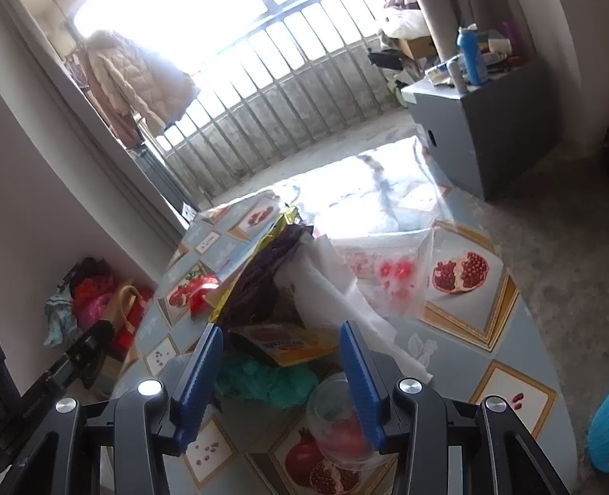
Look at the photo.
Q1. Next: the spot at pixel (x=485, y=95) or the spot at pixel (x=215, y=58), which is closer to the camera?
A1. The spot at pixel (x=485, y=95).

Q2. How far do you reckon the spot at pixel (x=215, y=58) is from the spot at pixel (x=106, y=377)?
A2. 216.4 centimetres.

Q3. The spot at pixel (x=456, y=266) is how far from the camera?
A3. 27.6 centimetres.

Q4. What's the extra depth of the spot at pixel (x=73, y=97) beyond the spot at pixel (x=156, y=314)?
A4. 42.0 centimetres.

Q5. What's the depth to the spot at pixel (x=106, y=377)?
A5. 100.0 centimetres.

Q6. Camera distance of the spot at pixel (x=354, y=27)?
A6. 168.9 centimetres.

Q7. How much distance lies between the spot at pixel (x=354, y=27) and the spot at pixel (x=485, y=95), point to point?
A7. 148.5 centimetres.

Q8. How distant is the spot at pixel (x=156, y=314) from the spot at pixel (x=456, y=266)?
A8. 51.9 centimetres.

